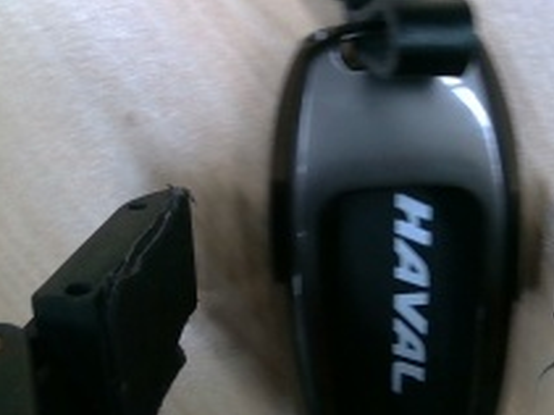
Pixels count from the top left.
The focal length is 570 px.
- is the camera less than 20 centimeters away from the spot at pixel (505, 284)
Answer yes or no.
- yes
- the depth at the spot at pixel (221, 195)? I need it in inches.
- About 4.3 inches from the camera.
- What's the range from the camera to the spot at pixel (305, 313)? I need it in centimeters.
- About 9.2 centimeters.
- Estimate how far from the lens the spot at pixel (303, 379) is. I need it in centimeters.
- It's roughly 9.7 centimeters from the lens.
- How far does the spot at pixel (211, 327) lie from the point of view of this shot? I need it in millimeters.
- Around 117 millimeters.
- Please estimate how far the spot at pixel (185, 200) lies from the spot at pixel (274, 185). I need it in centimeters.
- Around 1.5 centimeters.
